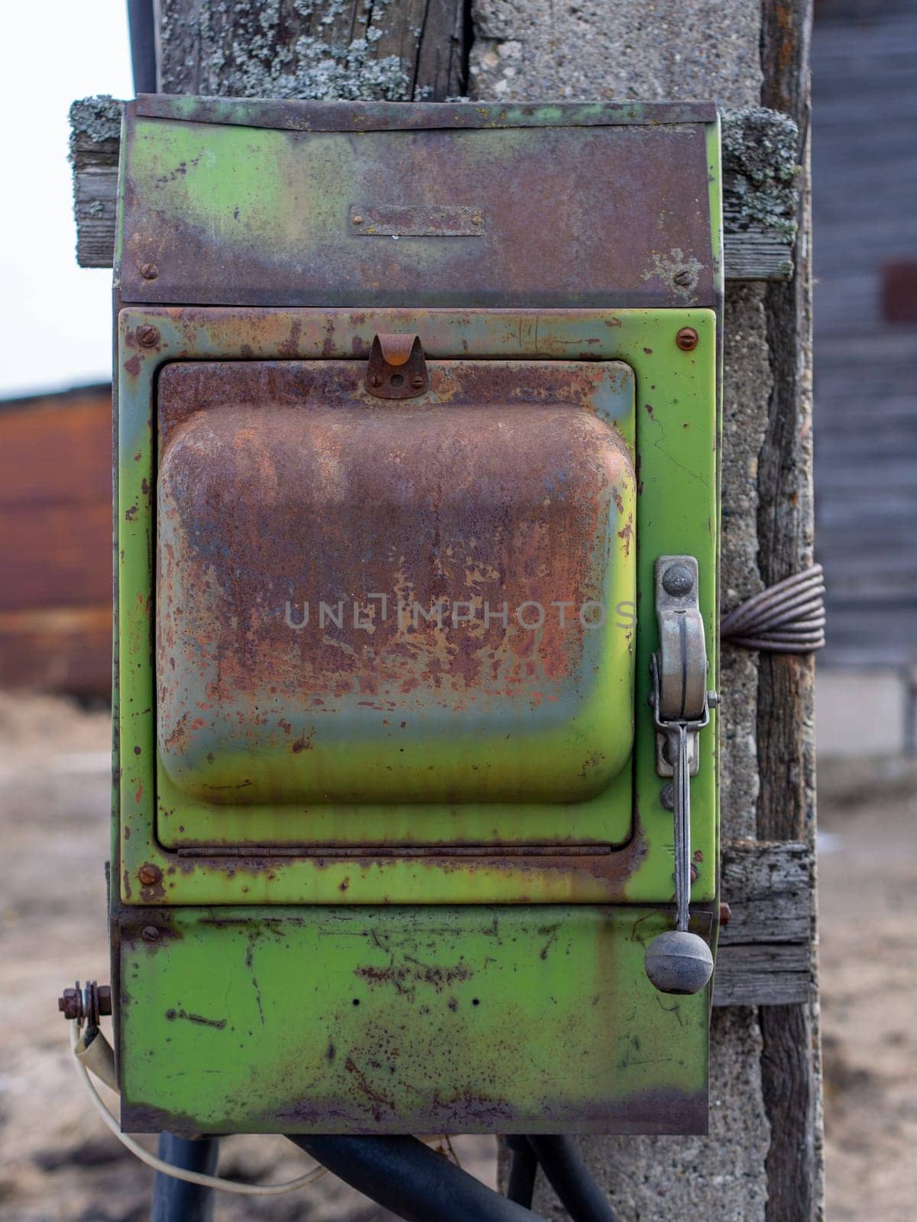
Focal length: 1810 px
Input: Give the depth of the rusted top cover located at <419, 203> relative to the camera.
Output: 43 inches
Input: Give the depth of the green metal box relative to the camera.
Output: 41 inches
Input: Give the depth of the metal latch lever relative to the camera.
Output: 42 inches
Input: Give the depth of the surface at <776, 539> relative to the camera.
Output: 51 inches
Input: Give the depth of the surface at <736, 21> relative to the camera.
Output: 50 inches
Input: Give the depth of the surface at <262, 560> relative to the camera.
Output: 41 inches
